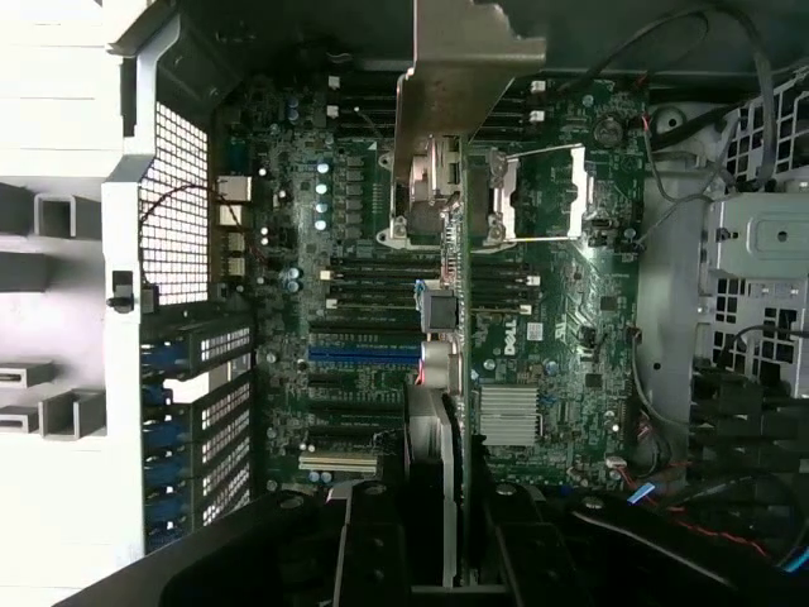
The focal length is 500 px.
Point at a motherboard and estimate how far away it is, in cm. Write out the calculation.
Pixel: (535, 247)
Opposite edges: (229, 285), (636, 285)
Size in pixels = 636 − 229 = 407 px
Physical size ≈ 30.1 cm
Depth = focal length × physical size / size in pixels = 500 × 30.1 / 407 = 37.0 cm
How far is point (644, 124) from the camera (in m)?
0.351
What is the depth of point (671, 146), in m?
0.376
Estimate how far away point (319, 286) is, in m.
0.373
